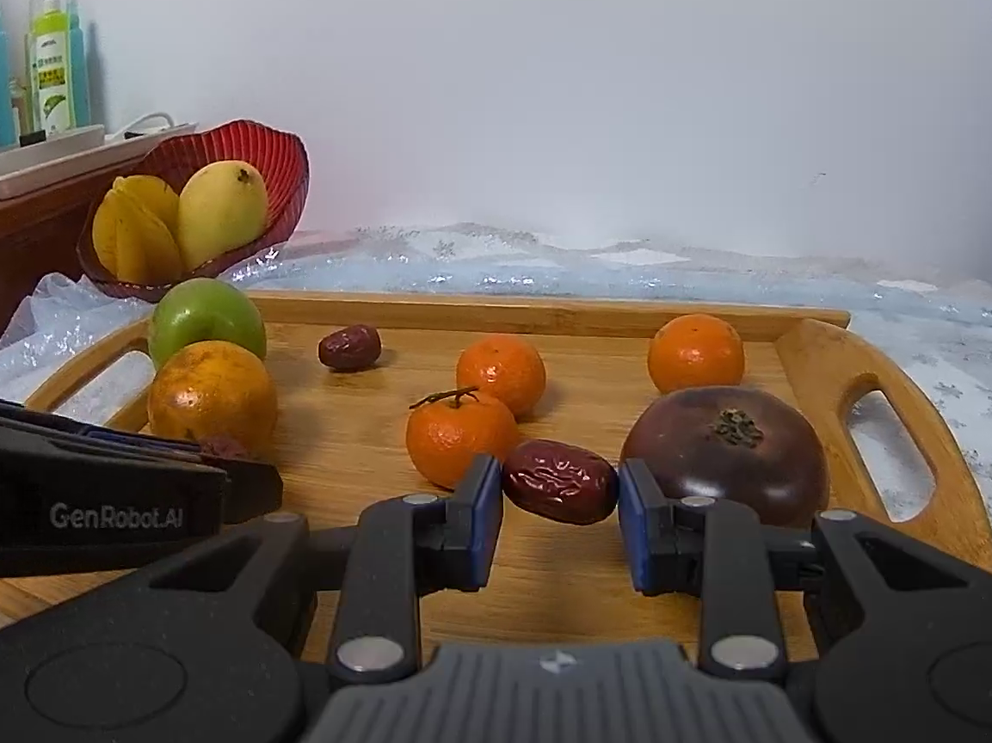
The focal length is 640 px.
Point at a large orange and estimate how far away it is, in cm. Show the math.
Position in the image: (699, 351)
Endpoints: (648, 357), (742, 345)
Size in pixels = √((742 − 648)² + (357 − 345)²) = 95 px
Physical size ≈ 4.0 cm
Depth = focal length × physical size / size in pixels = 640 × 4.0 / 95 = 26.9 cm
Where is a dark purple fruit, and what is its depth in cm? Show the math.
Position in the image: (565, 482)
Endpoints: (549, 519), (569, 445)
Size in pixels = √((569 − 549)² + (519 − 445)²) = 77 px
Physical size ≈ 1.7 cm
Depth = focal length × physical size / size in pixels = 640 × 1.7 / 77 = 14.1 cm
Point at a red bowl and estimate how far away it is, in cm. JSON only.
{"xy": [278, 153], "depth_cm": 51.5}
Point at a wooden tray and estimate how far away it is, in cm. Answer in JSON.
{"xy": [560, 584], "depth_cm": 18.1}
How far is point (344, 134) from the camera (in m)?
0.648
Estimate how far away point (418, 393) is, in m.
0.283
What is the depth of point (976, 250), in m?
0.585
